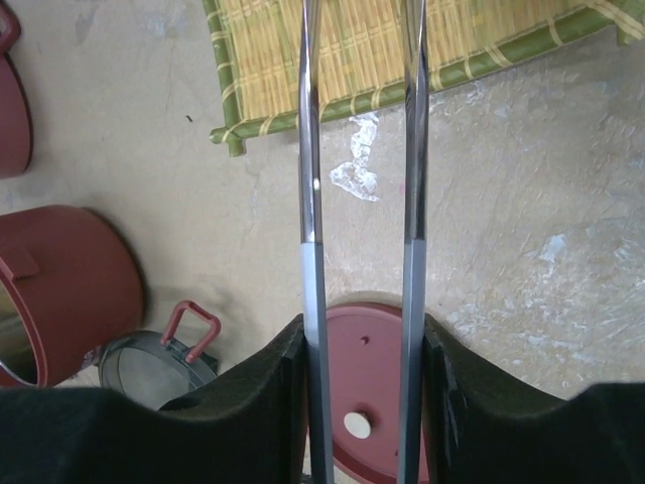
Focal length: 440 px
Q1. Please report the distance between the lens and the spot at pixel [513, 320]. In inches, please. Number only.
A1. 8.8

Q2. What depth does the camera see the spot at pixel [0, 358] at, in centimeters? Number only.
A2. 40.9

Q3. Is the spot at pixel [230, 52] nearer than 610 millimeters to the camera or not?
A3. Yes.

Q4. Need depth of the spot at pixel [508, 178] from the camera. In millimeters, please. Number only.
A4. 204

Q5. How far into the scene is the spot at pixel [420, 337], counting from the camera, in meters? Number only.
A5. 0.113

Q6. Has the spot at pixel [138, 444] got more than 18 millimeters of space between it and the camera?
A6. Yes.

